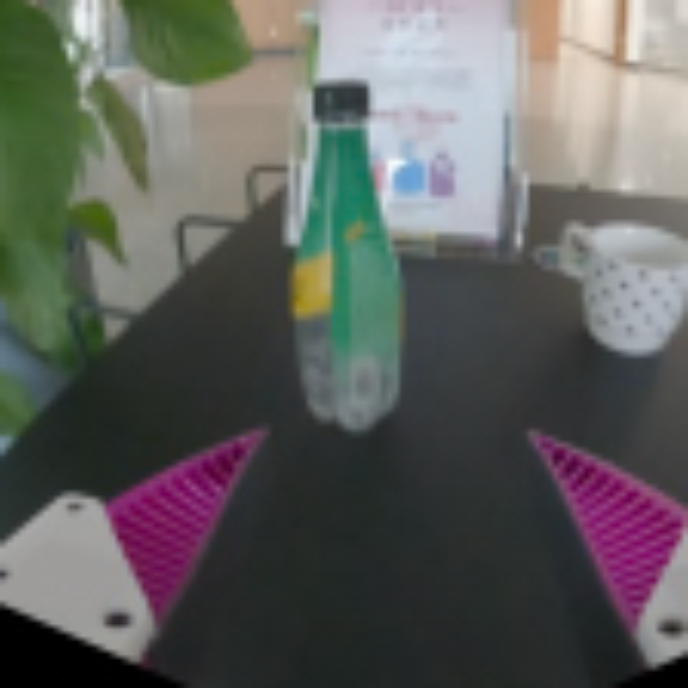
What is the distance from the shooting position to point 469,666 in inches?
8.09

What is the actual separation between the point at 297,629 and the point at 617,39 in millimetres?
8072

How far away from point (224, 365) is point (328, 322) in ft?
0.47

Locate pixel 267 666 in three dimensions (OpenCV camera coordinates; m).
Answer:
(-0.038, 0.150, 0.210)

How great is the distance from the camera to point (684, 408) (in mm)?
331

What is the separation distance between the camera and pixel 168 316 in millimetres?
464

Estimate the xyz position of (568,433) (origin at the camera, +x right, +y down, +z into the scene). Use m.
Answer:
(0.144, 0.063, 0.329)

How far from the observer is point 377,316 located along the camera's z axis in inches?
11.71

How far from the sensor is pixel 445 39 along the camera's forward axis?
0.48 metres

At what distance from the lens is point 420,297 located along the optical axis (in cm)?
48.1

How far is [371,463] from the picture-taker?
32.1cm

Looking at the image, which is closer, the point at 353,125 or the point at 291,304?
the point at 353,125

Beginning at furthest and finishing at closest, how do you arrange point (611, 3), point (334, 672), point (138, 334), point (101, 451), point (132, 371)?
point (611, 3), point (138, 334), point (132, 371), point (101, 451), point (334, 672)

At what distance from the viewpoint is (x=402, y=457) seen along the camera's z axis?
0.32m

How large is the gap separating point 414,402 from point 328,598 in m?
0.16

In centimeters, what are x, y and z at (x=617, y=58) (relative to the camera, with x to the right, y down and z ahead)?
(383.8, -390.1, 605.9)

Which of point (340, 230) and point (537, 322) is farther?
point (537, 322)

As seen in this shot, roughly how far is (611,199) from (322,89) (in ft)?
1.94

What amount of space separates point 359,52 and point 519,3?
0.595 feet

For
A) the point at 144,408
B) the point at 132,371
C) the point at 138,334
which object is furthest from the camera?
the point at 138,334

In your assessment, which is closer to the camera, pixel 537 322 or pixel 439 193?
pixel 537 322

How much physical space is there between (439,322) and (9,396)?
433mm

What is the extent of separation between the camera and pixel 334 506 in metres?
0.29
